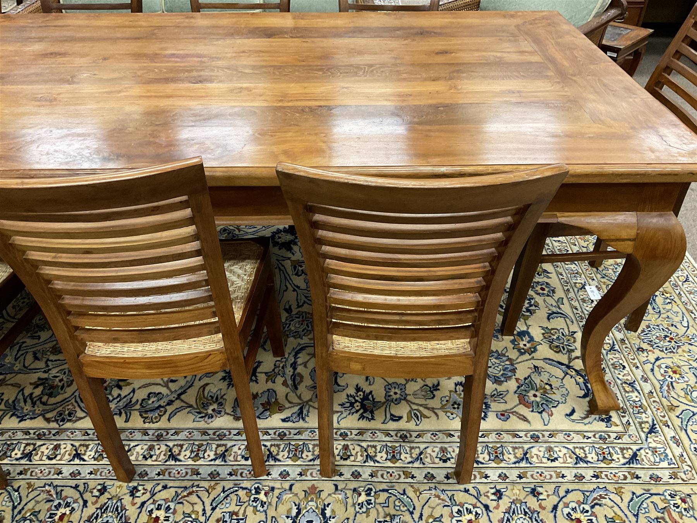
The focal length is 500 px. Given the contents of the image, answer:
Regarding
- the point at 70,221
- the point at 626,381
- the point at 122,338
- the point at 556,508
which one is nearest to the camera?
the point at 70,221

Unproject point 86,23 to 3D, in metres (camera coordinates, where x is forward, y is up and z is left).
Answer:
(1.75, 0.83, 0.91)

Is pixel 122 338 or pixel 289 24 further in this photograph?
pixel 289 24

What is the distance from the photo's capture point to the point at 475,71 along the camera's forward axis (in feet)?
4.59

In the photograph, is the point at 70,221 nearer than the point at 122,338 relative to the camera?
Yes

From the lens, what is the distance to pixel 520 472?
51.3 inches

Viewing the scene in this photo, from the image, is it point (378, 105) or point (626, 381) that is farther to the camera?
point (626, 381)

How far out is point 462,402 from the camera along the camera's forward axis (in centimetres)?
131

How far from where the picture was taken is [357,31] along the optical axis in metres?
1.71

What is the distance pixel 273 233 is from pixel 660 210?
1480mm

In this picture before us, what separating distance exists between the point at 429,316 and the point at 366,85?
675 mm

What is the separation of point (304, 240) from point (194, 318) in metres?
0.34

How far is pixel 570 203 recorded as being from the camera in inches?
42.1

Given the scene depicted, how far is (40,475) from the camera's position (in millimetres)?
1309

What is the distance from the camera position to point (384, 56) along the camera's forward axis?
1513 millimetres

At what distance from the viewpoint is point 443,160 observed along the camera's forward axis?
1018 millimetres

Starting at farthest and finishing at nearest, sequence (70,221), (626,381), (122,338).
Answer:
(626,381) > (122,338) > (70,221)

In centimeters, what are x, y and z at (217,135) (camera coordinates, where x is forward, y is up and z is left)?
(111, 28, 29)

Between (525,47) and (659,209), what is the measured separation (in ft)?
2.42

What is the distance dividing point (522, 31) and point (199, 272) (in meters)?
1.36

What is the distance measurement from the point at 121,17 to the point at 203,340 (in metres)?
1.35

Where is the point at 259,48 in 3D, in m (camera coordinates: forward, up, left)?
(1.57, 0.66, 0.28)

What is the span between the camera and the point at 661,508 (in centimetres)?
123
